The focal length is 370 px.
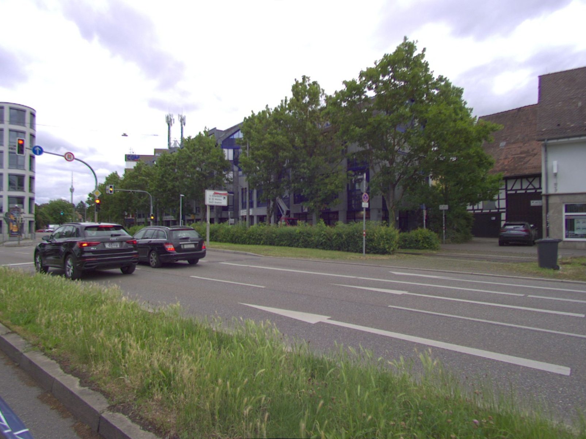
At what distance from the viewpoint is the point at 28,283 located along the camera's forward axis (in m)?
7.80

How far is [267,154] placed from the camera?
33.2 m

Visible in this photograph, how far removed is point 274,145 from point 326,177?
198 inches

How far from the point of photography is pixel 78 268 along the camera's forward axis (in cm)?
963

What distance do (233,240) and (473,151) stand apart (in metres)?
18.2

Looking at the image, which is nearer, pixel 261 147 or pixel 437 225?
pixel 437 225

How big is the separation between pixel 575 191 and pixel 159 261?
2286 cm

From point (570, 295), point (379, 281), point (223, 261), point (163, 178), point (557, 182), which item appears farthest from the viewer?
point (163, 178)

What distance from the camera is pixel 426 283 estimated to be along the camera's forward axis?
30.9ft

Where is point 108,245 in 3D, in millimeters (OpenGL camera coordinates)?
(-5191, -704, -10128)

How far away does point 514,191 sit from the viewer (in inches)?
1445

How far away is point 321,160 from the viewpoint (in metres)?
29.8

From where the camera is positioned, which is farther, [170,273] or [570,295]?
[170,273]

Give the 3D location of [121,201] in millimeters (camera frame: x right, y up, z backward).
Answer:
(-34689, 3596, -72693)

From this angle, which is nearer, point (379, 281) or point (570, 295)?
point (570, 295)

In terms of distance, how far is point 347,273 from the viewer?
37.7 feet

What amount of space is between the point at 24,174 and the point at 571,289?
6977cm

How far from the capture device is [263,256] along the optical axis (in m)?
17.4

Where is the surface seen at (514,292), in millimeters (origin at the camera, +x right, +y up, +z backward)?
(4739, -1532, -8003)

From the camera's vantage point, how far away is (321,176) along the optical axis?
102 feet

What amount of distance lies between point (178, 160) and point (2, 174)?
2739 centimetres

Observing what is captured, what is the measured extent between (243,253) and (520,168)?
30.8m

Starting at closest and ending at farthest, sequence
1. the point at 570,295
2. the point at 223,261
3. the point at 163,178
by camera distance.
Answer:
the point at 570,295 < the point at 223,261 < the point at 163,178
